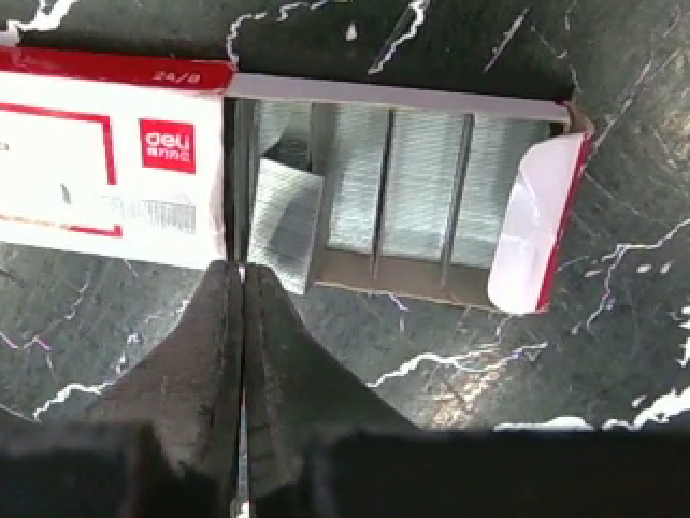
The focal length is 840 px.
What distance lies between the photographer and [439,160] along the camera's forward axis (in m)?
0.147

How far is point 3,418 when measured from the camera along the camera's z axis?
8.94 inches

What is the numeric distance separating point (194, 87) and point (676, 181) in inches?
3.27

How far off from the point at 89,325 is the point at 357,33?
97mm

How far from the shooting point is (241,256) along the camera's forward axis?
0.526 feet

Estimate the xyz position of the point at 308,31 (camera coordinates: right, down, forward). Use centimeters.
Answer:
(-0.6, -3.8, 13.9)

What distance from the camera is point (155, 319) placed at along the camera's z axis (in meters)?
0.187

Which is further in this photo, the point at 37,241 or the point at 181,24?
the point at 37,241

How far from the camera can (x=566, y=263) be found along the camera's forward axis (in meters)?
0.162

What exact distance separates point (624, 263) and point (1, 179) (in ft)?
0.384

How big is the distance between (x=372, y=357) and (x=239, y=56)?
7.3cm

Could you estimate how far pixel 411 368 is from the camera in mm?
185

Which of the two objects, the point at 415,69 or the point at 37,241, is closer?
the point at 415,69

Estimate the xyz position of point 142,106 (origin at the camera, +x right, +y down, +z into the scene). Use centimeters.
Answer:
(-3.4, -2.6, 13.9)

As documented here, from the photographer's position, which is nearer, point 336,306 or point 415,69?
point 415,69

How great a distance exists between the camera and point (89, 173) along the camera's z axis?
149 mm

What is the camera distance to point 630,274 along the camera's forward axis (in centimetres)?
16.2

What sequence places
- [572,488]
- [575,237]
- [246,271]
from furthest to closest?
[575,237] → [246,271] → [572,488]

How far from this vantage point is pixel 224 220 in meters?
0.153

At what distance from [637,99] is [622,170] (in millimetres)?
14

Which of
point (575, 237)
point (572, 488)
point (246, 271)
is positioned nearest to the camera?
point (572, 488)

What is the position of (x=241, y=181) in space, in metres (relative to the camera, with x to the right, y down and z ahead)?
(-0.019, -0.014, 0.149)

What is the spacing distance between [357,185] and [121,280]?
6.2cm
